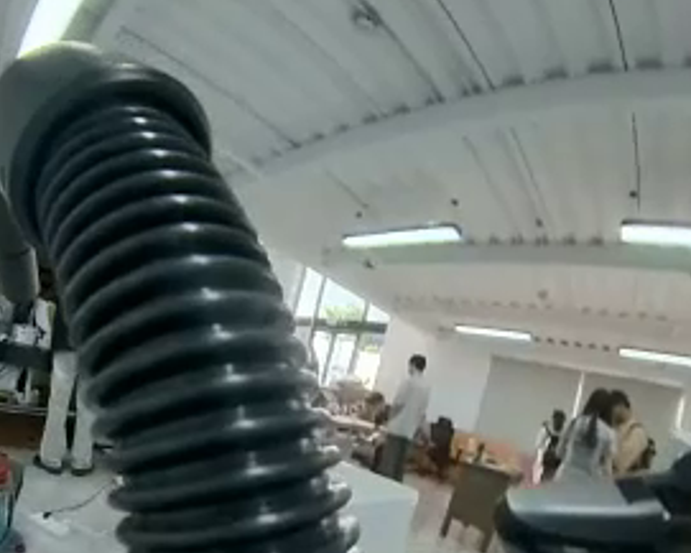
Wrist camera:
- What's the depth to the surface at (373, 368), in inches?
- 198.6 in
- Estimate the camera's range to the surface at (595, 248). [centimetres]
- 339.2 cm
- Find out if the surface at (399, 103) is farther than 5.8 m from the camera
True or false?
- false
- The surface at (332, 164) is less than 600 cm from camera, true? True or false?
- true
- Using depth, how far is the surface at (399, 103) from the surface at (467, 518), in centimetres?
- 329.2 cm
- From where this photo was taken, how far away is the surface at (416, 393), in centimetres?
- 398.9 cm
